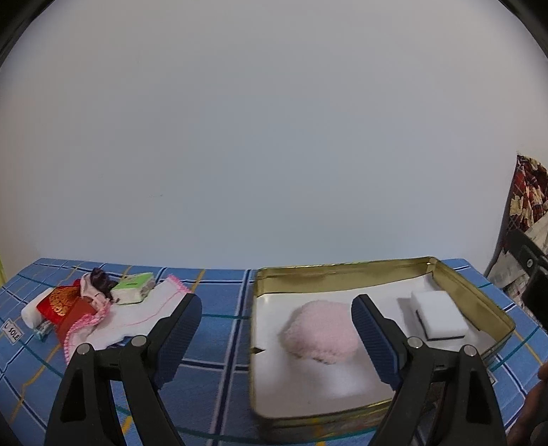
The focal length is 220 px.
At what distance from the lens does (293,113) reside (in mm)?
282

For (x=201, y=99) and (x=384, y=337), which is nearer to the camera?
(x=384, y=337)

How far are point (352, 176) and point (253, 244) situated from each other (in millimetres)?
187

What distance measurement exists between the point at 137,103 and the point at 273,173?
0.264 metres

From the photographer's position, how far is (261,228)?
0.336m

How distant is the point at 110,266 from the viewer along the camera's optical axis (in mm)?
358

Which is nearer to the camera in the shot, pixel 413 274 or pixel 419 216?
pixel 413 274

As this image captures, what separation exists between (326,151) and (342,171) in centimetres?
3.9

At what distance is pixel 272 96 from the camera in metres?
0.274

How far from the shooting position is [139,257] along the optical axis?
0.361 metres

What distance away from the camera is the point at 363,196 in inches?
12.56

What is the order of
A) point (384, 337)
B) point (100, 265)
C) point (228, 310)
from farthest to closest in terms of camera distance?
point (100, 265)
point (228, 310)
point (384, 337)

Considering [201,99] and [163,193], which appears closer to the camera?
[201,99]

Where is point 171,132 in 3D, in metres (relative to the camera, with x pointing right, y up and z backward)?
(-0.158, 0.141, -0.291)

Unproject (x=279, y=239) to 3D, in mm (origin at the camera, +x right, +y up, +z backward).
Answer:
(9, -26, -342)

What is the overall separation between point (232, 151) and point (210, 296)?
0.681ft

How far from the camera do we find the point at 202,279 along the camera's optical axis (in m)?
0.324

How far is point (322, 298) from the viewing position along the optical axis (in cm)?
26.3

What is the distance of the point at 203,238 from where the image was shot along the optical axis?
34.4 cm

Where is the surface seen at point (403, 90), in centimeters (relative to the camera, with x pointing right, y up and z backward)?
(20.9, 21.8, -26.0)

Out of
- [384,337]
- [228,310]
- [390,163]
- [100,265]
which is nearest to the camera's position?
[384,337]

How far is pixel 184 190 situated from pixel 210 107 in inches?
5.27

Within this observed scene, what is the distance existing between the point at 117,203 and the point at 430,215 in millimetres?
580
